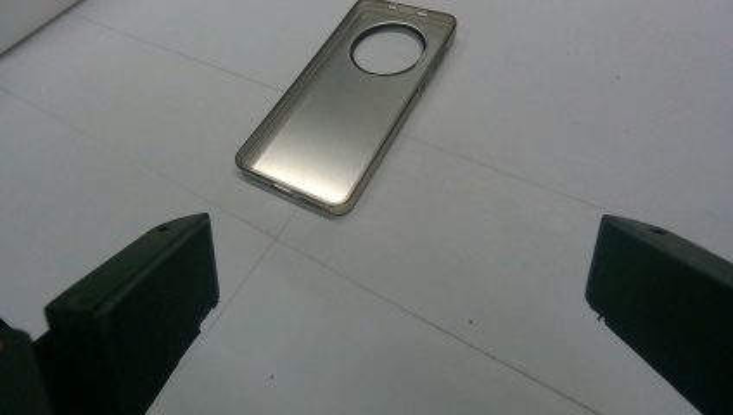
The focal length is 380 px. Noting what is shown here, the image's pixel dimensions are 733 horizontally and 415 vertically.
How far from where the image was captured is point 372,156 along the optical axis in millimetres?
226

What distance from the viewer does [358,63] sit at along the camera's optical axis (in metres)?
0.268

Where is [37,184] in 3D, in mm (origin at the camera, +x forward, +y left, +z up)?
(248, 219, 15)

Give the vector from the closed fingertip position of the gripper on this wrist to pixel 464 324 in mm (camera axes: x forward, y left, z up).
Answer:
(61, -36, -47)

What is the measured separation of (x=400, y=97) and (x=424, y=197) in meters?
0.077

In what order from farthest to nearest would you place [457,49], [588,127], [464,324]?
[457,49] > [588,127] > [464,324]

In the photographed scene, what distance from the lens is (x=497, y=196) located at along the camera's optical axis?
203 millimetres

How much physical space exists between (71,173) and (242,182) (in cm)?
12.4

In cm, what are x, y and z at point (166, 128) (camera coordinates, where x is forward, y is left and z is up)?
(25.9, 13.8, 5.4)

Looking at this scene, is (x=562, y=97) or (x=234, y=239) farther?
(x=562, y=97)

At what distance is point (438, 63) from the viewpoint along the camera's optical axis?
0.844 ft

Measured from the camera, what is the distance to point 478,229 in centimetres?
19.5

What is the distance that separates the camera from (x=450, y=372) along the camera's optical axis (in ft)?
0.537

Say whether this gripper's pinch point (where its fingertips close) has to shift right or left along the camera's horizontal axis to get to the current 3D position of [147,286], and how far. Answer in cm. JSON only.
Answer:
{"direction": "left", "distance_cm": 4.6}

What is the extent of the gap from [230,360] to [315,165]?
0.377ft

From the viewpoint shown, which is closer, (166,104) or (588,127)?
(588,127)

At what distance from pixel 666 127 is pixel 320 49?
222mm

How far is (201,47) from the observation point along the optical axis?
29.9 centimetres

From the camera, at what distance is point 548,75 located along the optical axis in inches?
9.46

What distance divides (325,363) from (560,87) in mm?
213

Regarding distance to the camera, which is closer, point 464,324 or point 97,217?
point 464,324

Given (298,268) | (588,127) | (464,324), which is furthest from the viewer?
(588,127)

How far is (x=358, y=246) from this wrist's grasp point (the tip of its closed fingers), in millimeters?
88

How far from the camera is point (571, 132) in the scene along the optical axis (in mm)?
217

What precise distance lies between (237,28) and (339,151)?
16.1 centimetres

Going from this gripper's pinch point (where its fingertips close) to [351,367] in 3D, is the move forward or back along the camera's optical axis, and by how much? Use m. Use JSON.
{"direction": "forward", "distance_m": 0.058}

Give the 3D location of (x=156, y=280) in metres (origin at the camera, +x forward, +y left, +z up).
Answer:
(0.066, 0.037, -0.013)
